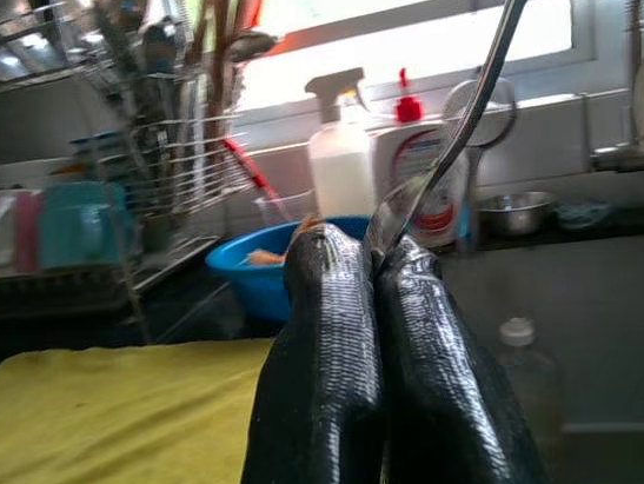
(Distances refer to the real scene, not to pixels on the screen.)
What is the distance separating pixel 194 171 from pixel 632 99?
1.372 ft

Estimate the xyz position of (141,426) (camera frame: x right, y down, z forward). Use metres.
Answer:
(-0.103, 0.105, 0.272)

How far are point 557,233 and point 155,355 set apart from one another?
1.279ft

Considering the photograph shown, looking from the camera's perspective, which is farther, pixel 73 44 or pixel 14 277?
pixel 14 277

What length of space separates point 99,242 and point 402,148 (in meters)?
0.305

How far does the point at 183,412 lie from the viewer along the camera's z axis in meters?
0.277

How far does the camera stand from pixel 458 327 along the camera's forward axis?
2.59 inches

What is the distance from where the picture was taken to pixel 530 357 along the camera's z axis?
44.1cm

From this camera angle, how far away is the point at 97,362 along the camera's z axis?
37.8cm

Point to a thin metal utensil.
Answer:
[485,92]

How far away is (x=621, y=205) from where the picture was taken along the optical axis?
0.479 m

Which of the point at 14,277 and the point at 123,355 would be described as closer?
the point at 123,355

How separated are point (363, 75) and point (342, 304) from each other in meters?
0.481

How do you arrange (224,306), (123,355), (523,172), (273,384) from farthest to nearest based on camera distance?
(523,172) → (224,306) → (123,355) → (273,384)

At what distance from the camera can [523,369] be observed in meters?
0.444

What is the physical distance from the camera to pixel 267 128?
63.5 cm

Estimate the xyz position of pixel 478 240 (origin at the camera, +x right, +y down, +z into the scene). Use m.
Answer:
(0.162, -0.001, 0.488)

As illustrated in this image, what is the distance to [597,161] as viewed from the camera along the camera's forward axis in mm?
458
